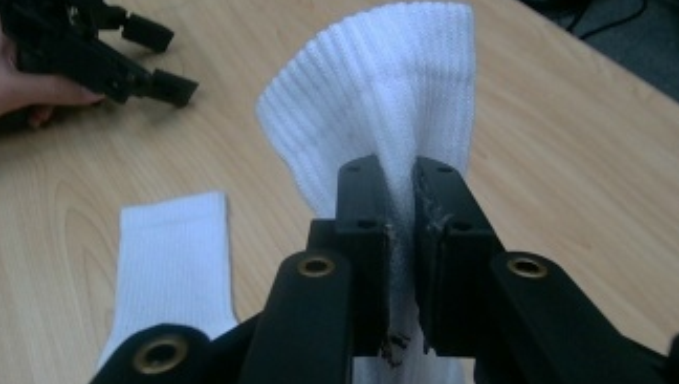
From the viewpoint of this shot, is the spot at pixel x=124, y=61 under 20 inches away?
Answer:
yes
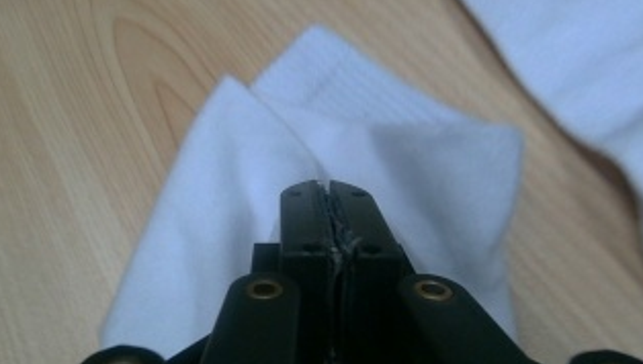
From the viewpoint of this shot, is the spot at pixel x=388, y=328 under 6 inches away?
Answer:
yes
